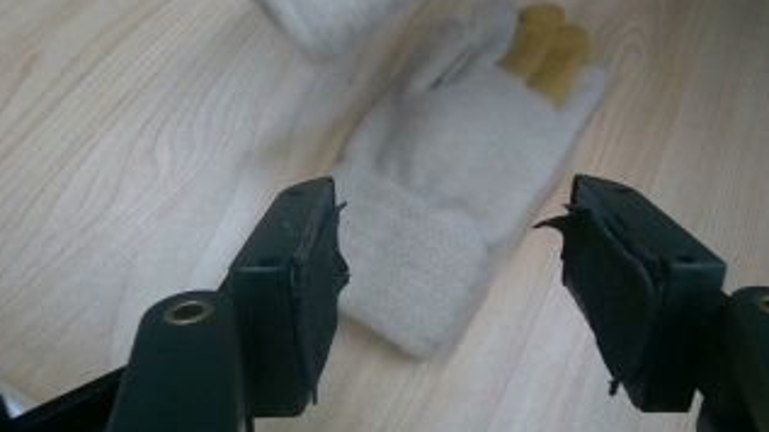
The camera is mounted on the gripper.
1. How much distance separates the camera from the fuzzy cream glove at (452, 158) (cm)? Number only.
24
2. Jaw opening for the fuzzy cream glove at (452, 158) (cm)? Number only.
9
